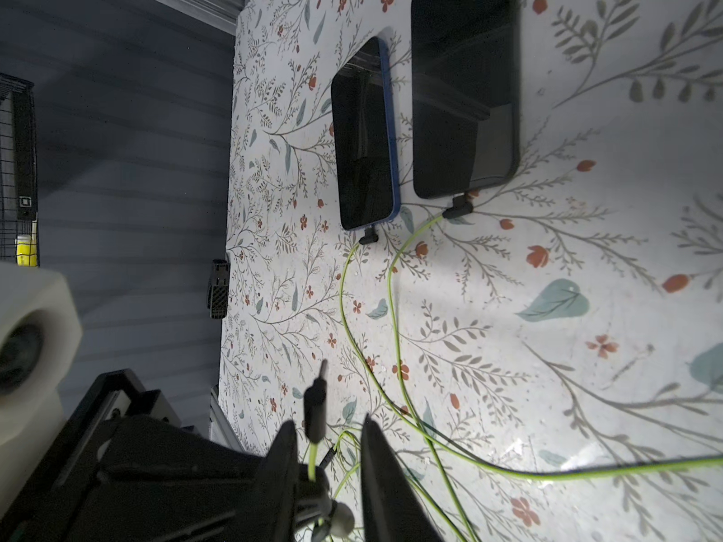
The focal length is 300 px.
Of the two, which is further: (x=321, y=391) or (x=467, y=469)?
(x=467, y=469)

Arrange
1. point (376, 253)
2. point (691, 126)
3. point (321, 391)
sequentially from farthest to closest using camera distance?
point (376, 253) > point (691, 126) > point (321, 391)

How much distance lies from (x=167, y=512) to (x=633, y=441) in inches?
7.58

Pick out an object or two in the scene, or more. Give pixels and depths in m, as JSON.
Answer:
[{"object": "blue-rimmed phone", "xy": [363, 140], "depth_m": 0.269}, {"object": "black phone", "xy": [463, 103], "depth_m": 0.203}]

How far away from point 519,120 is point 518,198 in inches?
1.64

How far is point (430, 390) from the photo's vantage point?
0.754 feet

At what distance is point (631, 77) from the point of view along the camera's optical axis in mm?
150

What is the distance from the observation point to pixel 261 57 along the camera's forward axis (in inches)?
17.45

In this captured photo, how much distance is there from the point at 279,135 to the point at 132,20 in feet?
1.205

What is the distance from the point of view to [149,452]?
0.328 feet

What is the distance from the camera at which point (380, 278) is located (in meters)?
0.267

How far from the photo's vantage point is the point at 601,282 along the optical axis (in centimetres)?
15.9

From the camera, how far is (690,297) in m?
0.138

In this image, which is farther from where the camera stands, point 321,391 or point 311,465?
point 321,391

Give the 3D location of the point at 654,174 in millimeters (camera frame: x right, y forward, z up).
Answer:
(126, 145, 39)

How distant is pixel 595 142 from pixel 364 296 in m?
0.183

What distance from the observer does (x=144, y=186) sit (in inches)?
20.30

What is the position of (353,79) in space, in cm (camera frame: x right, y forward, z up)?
(-0.9, 27.6, 16.4)
